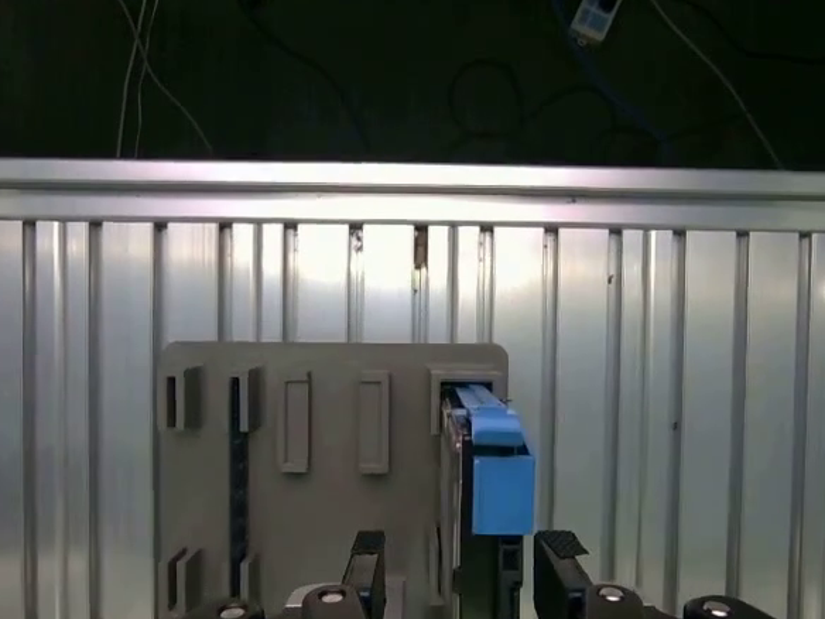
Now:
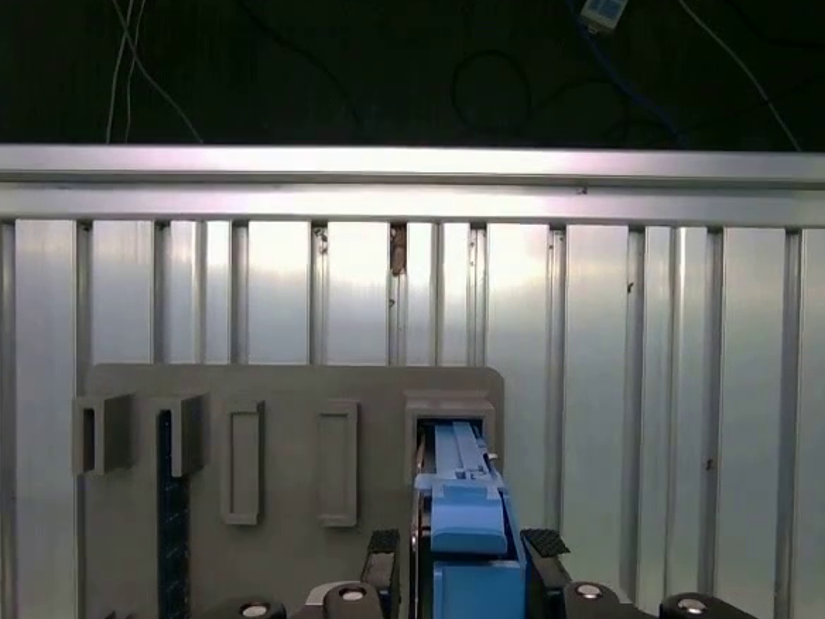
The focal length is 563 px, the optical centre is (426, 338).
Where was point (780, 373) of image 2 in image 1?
[732, 350]
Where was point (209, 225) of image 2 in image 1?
[264, 227]
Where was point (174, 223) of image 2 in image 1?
[235, 225]
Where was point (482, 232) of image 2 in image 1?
[489, 234]
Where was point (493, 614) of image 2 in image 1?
[513, 490]
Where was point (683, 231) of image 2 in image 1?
[653, 233]
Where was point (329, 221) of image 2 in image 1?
[364, 224]
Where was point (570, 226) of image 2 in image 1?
[561, 229]
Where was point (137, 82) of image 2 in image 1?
[148, 87]
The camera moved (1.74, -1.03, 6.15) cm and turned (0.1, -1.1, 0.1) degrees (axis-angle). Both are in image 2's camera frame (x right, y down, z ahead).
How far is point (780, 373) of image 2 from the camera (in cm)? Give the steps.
Match in image 1: (732, 350)
Lens distortion: small
Without the rotation = (732, 350) rotated by (-0.1, 1.1, -0.1) degrees = (746, 351)
Shift in x = 746 - 780 = -34 px
Pixels from centre = 746 - 426 = 320 px
Depth = (focal length * move right - pixels from centre * move ahead) / shift = (563 * 1.74 - 320 * 6.15) / (-34) = (979.62 - 1968) / (-34) = -988.38 / (-34) = 29.1 cm
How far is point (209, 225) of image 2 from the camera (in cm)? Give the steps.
Match in image 1: (264, 227)
Lens distortion: small
Without the rotation = (264, 227) rotated by (-0.1, 1.1, -0.1) degrees = (276, 229)
Shift in x = 276 - 209 = 67 px
Pixels from centre = 276 - 426 = -150 px
Depth = (focal length * move right - pixels from centre * move ahead) / shift = (563 * 1.74 - (-150) * 6.15) / 67 = (979.62 - (-922.5)) / 67 = 1902.12 / 67 = 28.4 cm
